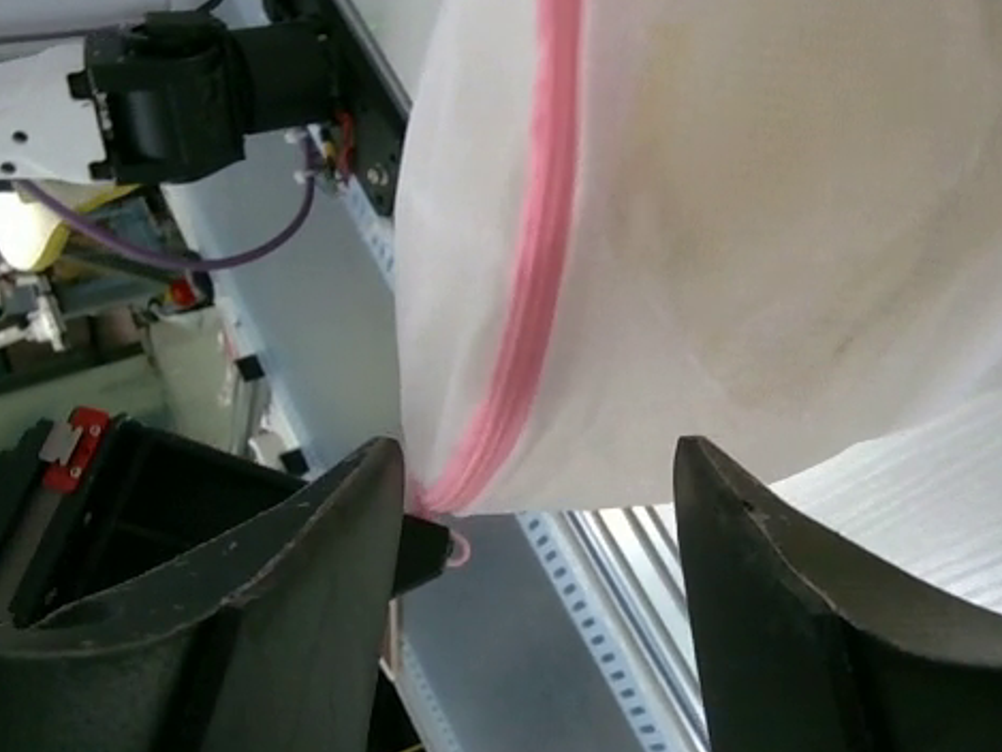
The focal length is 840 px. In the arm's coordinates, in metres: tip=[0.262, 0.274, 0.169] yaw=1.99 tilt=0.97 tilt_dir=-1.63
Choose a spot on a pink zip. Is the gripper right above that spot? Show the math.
Pink zip: pixel (565, 65)
Where the gripper would land: (979, 253)
Error right in the image ≈ -0.015 m
Error up in the image ≈ 0.062 m
Image right, in the arm's axes = (cos(yaw), sin(yaw)) = (cos(1.99), sin(1.99)) = (-0.407, 0.913)
Image up, in the arm's axes = (-sin(yaw), cos(yaw)) = (-0.913, -0.407)
Move = error right × image right + error up × image up = -0.015 × (-0.407, 0.913) + 0.062 × (-0.913, -0.407) = (-0.051, -0.039) m
Target = tip + move = (0.262, 0.274) + (-0.051, -0.039) = (0.211, 0.235) m
Distance to move = √((-0.051)² + (-0.039)²) = 0.064 m
Lined up (within 0.02 m)? 0.064 ≥ 0.02, so no
